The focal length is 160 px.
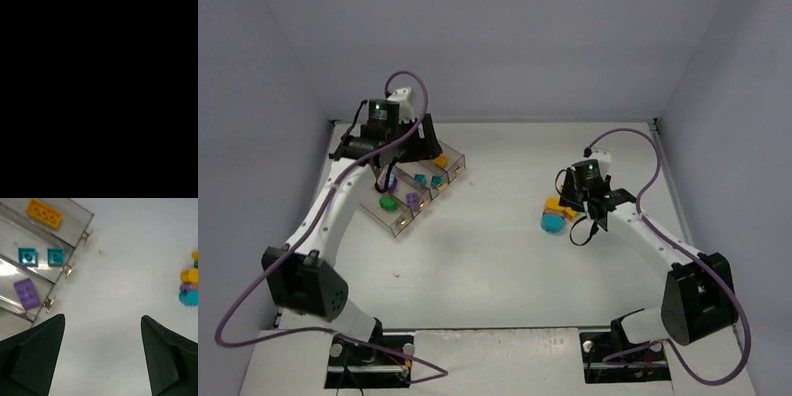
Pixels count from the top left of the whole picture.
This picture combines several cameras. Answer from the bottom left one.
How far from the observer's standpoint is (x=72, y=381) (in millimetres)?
372

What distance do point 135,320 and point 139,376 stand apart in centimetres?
15.2

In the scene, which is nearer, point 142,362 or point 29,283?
point 29,283

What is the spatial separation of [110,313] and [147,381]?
0.213 meters

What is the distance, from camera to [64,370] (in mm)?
367

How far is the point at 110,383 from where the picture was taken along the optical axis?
394 mm

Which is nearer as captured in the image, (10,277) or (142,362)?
(10,277)

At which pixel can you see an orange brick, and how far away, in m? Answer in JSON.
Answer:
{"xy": [44, 213], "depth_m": 0.335}

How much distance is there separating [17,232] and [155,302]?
35.9 cm

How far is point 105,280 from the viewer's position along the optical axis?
388 mm

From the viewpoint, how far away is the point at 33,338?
9.1 centimetres

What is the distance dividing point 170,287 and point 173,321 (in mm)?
97

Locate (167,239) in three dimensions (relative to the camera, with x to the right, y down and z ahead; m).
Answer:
(0.185, -0.157, 0.427)

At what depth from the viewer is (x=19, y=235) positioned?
341 millimetres

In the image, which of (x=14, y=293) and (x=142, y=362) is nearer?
(x=14, y=293)

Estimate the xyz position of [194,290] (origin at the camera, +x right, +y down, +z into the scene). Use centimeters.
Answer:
(25.6, -1.7, 41.4)

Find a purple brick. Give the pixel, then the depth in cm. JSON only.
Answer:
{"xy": [27, 294], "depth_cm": 32.5}

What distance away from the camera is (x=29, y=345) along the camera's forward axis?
0.280 feet

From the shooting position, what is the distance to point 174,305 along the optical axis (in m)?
0.436
